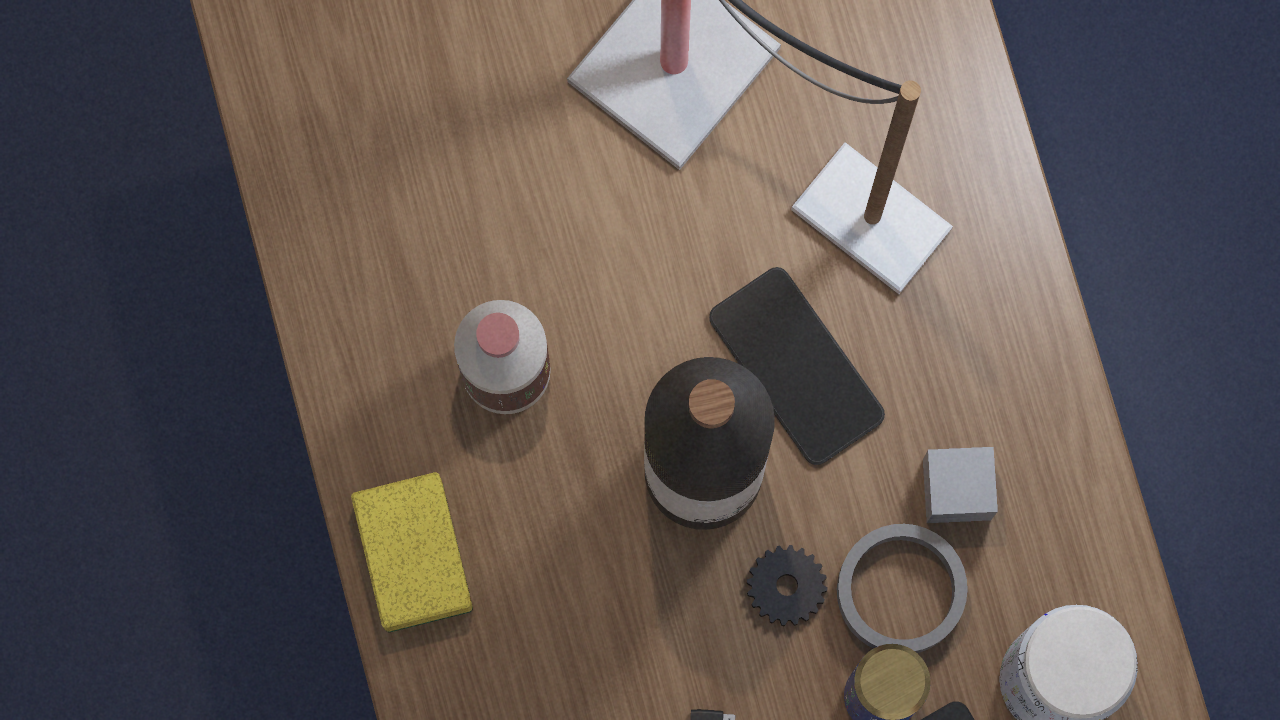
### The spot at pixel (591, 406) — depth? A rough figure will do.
2.5 m

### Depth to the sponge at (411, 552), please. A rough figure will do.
2.5 m

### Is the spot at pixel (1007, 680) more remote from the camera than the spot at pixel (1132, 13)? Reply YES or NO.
NO

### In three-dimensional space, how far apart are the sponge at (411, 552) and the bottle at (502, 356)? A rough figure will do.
0.2 m

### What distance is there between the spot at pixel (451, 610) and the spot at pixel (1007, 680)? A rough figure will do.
0.4 m

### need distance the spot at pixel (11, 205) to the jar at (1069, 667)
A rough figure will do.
1.5 m

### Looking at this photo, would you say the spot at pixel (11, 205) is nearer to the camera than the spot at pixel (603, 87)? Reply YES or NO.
NO

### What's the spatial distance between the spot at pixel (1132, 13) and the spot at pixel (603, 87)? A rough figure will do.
1.0 m

